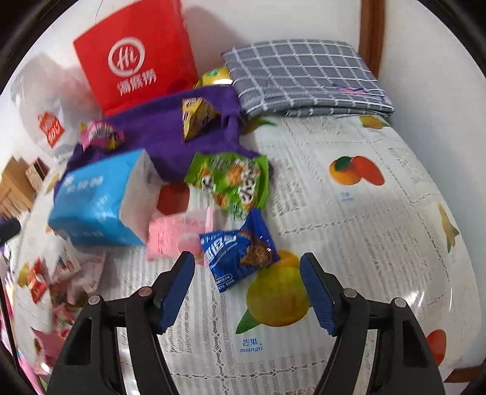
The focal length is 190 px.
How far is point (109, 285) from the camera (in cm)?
14.6
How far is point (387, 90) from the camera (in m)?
0.33
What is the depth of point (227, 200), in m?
0.17
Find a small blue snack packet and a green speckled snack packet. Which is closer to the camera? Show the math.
Small blue snack packet: at (233, 254), depth: about 14.0 cm
Green speckled snack packet: at (237, 180), depth: about 16.4 cm
Comparison: 14.0 < 16.4
Answer: small blue snack packet
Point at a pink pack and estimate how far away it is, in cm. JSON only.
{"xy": [172, 235], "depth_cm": 15.1}
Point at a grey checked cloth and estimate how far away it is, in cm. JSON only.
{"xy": [287, 77], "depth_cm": 28.6}
